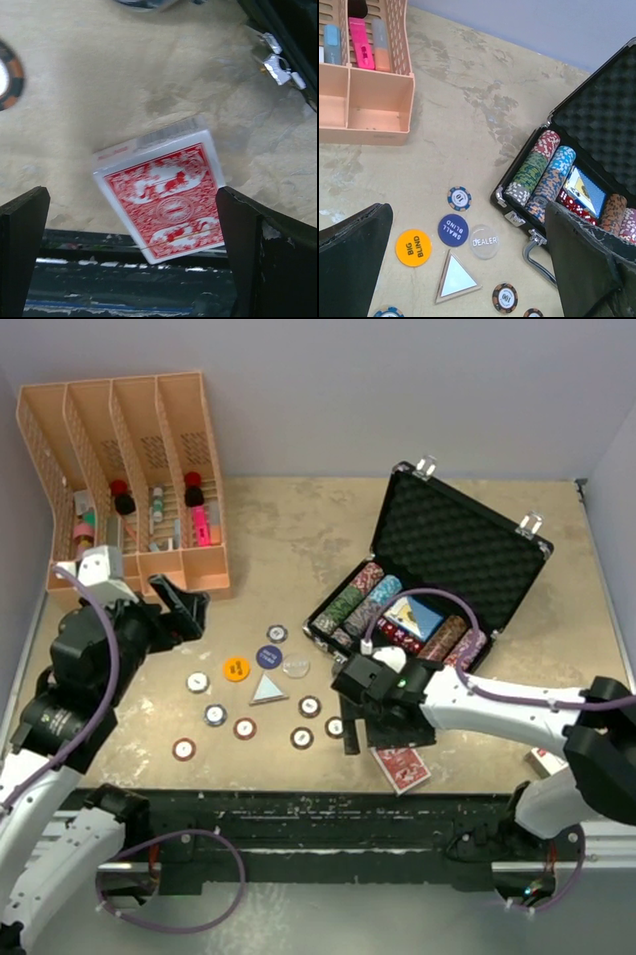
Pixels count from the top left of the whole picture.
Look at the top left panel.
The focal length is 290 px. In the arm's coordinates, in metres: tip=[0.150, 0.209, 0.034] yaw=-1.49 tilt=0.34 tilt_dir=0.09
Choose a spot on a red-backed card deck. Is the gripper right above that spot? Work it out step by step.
Red-backed card deck: pixel (160, 195)
Spot straight below the gripper: (132, 182)
Error right in the picture: about 0.016 m
Error up in the picture: about -0.010 m
Picture right, in the arm's axes = (cos(yaw), sin(yaw)) = (cos(-1.49), sin(-1.49)) = (0.081, -0.997)
Picture up, in the arm's axes = (-sin(yaw), cos(yaw)) = (0.997, 0.081)
Move = error right * picture right + error up * picture up = 0.016 * (0.081, -0.997) + (-0.010) * (0.997, 0.081) = (-0.009, -0.017) m
Target = tip + move = (0.150, 0.209) + (-0.009, -0.017) = (0.141, 0.192) m
Distance to move = sqrt((-0.009)^2 + (-0.017)^2) = 0.019 m
Lined up (within 0.02 m)? 0.019 < 0.02, so yes
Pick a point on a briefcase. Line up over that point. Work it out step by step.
Briefcase: pixel (312, 82)
Spot straight below the gripper: (132, 182)
Error right in the picture: about 0.068 m
Error up in the picture: about 0.061 m
Picture right, in the arm's axes = (cos(yaw), sin(yaw)) = (cos(-1.49), sin(-1.49)) = (0.081, -0.997)
Picture up, in the arm's axes = (-sin(yaw), cos(yaw)) = (0.997, 0.081)
Move = error right * picture right + error up * picture up = 0.068 * (0.081, -0.997) + 0.061 * (0.997, 0.081) = (0.066, -0.063) m
Target = tip + move = (0.150, 0.209) + (0.066, -0.063) = (0.216, 0.146) m
Distance to move = sqrt(0.066^2 + (-0.063)^2) = 0.091 m
Lined up before the move (within 0.02 m)? 0.091 >= 0.02, so no
